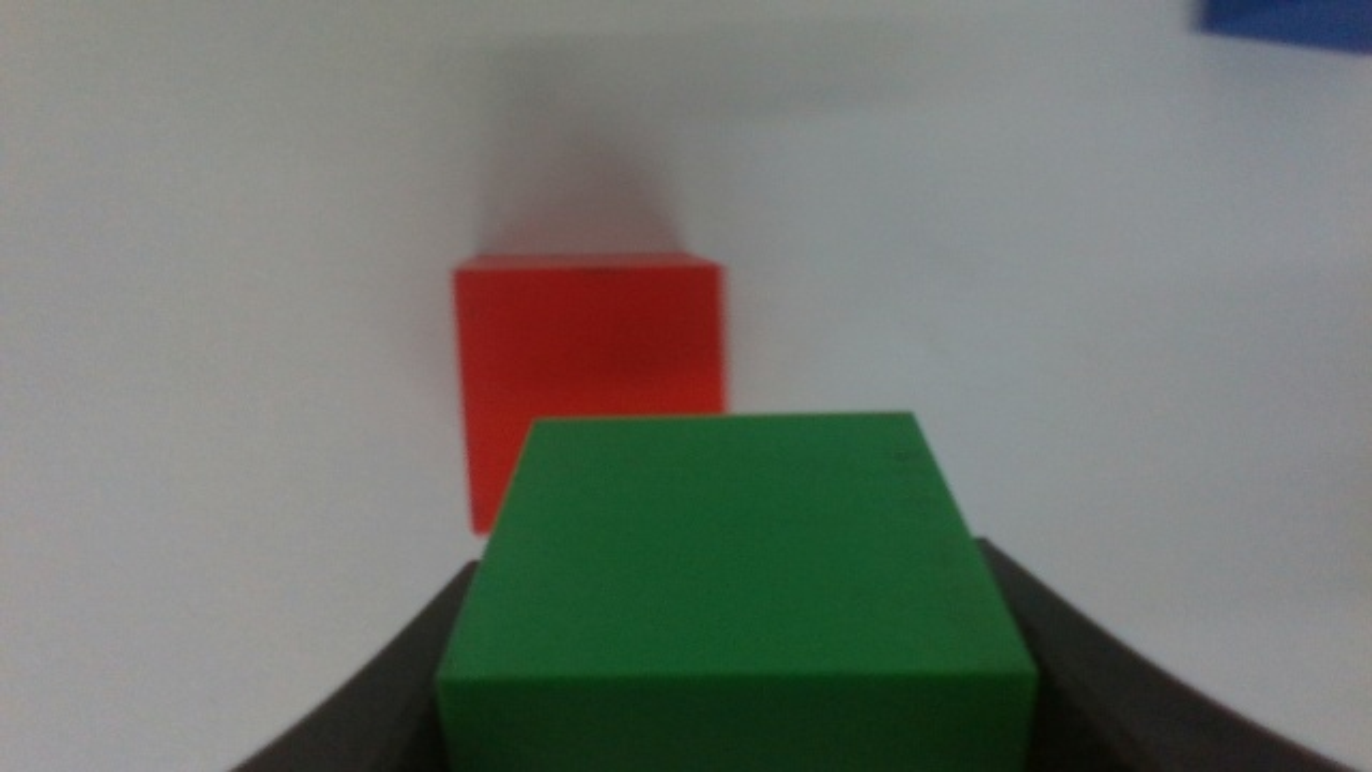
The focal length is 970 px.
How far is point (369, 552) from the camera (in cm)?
22.4
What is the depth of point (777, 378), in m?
0.226
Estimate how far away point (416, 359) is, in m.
0.218
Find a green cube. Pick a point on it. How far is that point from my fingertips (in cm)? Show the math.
Where the fingertips would meet: pixel (727, 624), depth: about 11.9 cm
Green cube: pixel (736, 614), depth: about 9.2 cm
Forward = object depth - fingertip depth = 9.2 - 11.9 = -2.7 cm
Right of the fingertips: about 0.0 cm
Down from the fingertips: about -0.7 cm
Distance = sqrt(forward^2 + right^2 + down^2) = sqrt((-2.7)^2 + 0.0^2 + (-0.7)^2) = 2.8 cm
